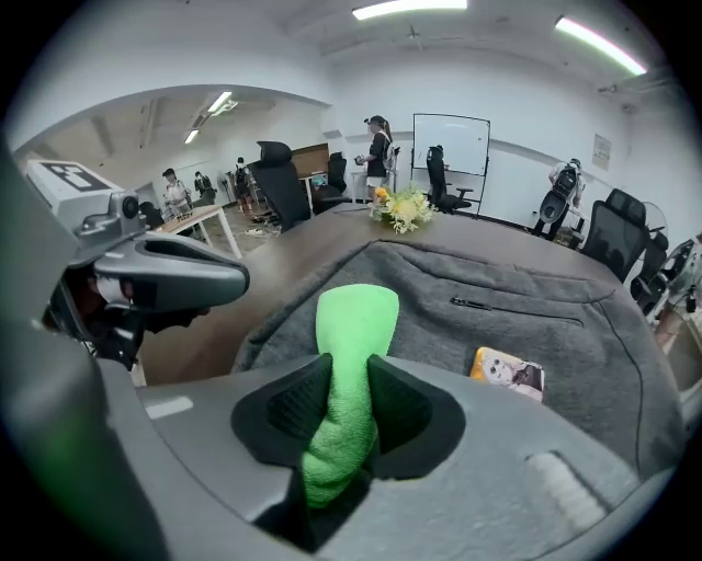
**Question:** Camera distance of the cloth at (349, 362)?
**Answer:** Approximately 9.1 cm

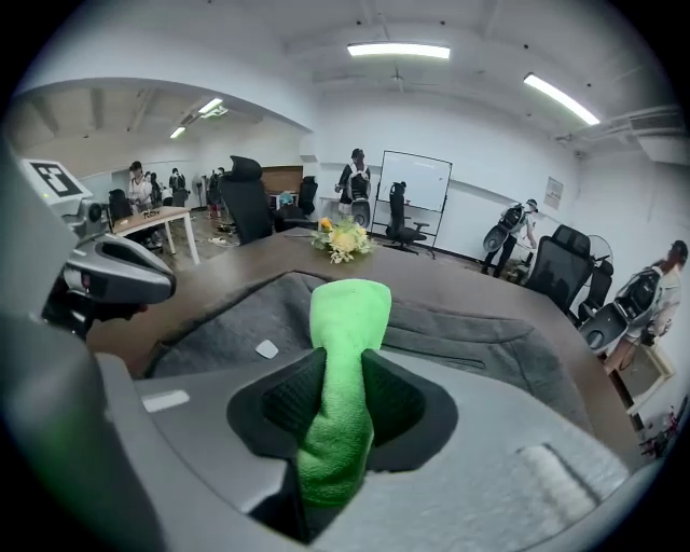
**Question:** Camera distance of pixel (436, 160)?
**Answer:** Approximately 218.6 cm

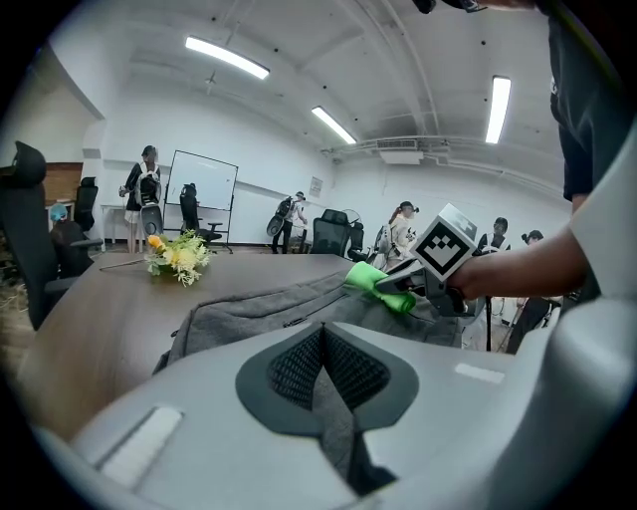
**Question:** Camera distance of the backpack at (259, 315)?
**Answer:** Approximately 21.6 cm

